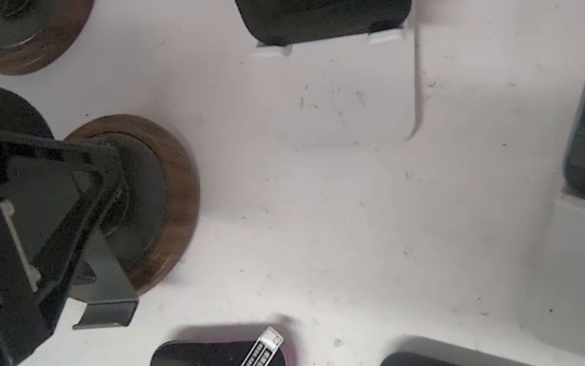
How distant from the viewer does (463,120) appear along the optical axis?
0.767ft

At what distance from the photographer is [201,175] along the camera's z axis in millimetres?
279

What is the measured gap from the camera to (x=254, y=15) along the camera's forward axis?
22.4 centimetres

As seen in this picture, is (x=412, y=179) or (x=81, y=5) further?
(x=81, y=5)

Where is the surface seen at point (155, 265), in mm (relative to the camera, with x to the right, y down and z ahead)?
(-65, 40, 262)

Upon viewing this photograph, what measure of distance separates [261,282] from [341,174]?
0.206ft

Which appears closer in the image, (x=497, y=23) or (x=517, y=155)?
(x=517, y=155)

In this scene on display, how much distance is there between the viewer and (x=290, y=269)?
0.806 feet

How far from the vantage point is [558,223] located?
20.0 centimetres

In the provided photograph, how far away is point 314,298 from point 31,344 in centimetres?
11.4

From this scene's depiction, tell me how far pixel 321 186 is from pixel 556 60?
0.12 metres

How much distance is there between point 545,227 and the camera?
8.12 inches

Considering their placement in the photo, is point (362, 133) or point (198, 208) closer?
point (362, 133)

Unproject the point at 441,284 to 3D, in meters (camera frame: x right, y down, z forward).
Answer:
(0.067, 0.042, 0.217)

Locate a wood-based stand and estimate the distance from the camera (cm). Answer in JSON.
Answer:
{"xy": [158, 169], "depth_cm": 27.0}

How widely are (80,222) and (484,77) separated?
0.18 metres

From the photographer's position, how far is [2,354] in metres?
0.16

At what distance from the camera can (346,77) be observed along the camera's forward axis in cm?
25.4
